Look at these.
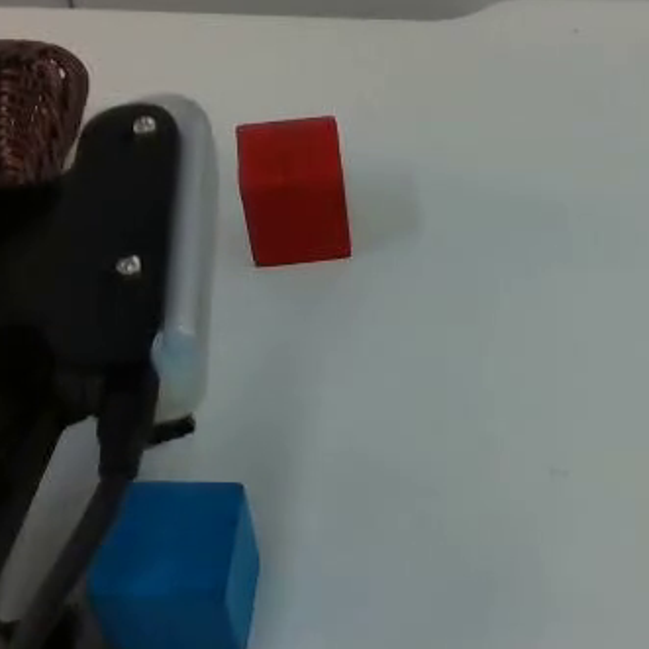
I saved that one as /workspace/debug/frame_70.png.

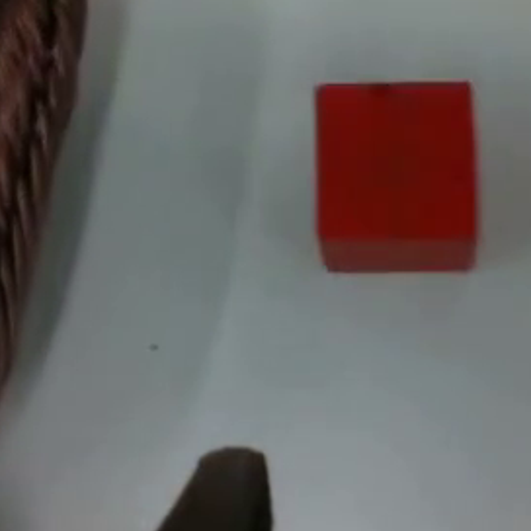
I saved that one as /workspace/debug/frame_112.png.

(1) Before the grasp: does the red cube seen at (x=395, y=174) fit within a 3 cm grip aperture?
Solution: no
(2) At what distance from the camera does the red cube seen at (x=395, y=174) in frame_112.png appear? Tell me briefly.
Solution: 35 cm, roughly.
